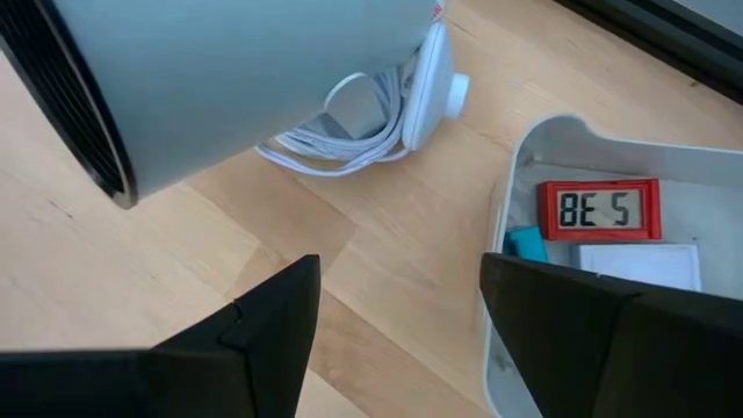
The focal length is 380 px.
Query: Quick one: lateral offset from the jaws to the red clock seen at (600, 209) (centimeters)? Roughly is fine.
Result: Right: 12 centimeters.
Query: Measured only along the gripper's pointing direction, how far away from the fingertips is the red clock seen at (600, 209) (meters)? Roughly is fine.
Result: 0.11 meters.
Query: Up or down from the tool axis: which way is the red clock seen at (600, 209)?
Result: Down.
